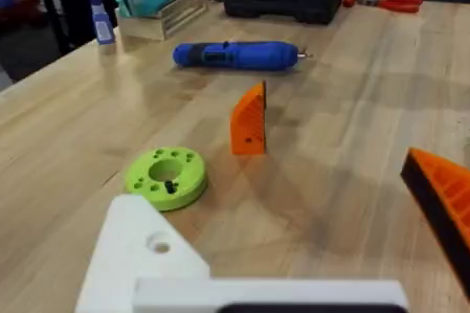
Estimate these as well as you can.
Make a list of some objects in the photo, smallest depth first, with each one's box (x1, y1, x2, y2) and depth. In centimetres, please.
1. green round plastic disc: [126, 147, 207, 211], 43.4 cm
2. orange plastic wedge: [230, 82, 266, 155], 43.7 cm
3. blue electric screwdriver: [173, 42, 307, 71], 60.9 cm

